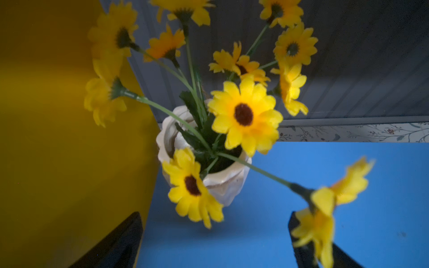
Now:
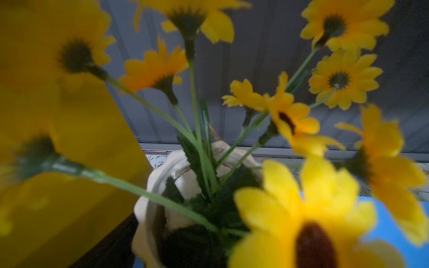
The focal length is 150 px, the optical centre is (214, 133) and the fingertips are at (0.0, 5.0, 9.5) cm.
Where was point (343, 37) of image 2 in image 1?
[283, 17]
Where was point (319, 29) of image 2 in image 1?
[268, 12]
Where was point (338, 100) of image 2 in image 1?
[293, 63]
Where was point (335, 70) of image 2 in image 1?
[289, 41]
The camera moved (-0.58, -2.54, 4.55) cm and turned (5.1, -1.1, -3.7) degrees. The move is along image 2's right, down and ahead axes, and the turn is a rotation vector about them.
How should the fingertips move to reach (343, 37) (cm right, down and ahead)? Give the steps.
In image 1: (283, 17)
Lens distortion: small
Without the rotation = (283, 17) rotated by (-5.1, 1.1, 3.7) degrees = (289, 40)
Parallax in x = 289 − 343 = -54 px
Pixels from centre = 289 − 214 = 75 px
Depth = (focal length × move right − pixels from centre × move ahead) / parallax = (150 × (-0.58) − 75 × 4.55) / (-54) = (-87 − 341.25) / (-54) = -428.25 / (-54) = 7.9 cm
Right of the camera ≈ 6.8 cm
Down from the camera ≈ -4.8 cm
From the fingertips = (right, down, depth) − fingertips = (6.8, -4.8, 7.9) − (0.0, 5.0, 9.5) = (6.8, -9.8, -1.6) cm
Would closing now pinch that exact spot? no
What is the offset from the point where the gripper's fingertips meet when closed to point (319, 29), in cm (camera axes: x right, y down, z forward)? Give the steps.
In image 1: (268, 12)
Lens distortion: small
Without the rotation = (268, 12) rotated by (-5.1, 1.1, 3.7) degrees = (275, 35)
Parallax in x = 275 − 319 = -44 px
Pixels from centre = 275 − 214 = 61 px
Depth = (focal length × move right − pixels from centre × move ahead) / parallax = (150 × (-0.58) − 61 × 4.55) / (-44) = (-87 − 277.55) / (-44) = -364.55 / (-44) = 8.3 cm
Right of the camera ≈ 5.8 cm
Down from the camera ≈ -5.4 cm
From the fingertips = (right, down, depth) − fingertips = (5.8, -5.4, 8.3) − (0.0, 5.0, 9.5) = (5.8, -10.4, -1.2) cm
Would closing now pinch that exact spot? no
